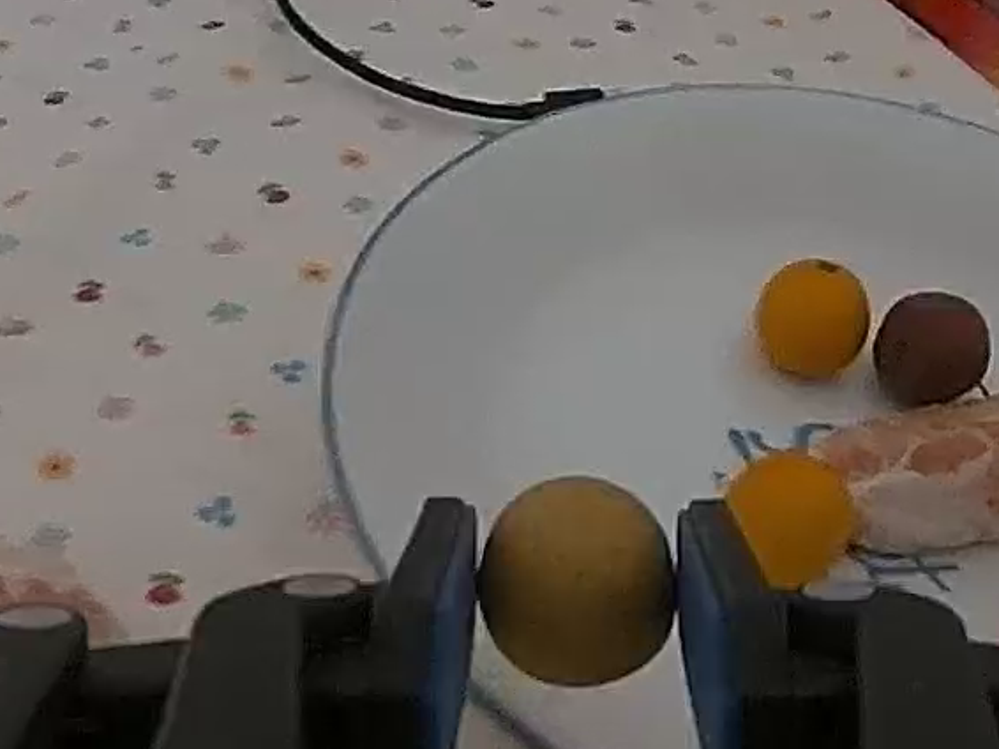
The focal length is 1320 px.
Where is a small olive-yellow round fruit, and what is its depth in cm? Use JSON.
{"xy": [576, 582], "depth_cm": 13.3}
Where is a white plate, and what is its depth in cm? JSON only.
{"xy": [600, 204], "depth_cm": 29.2}
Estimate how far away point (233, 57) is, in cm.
37.1
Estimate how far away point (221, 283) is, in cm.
29.5
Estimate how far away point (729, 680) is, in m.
0.101
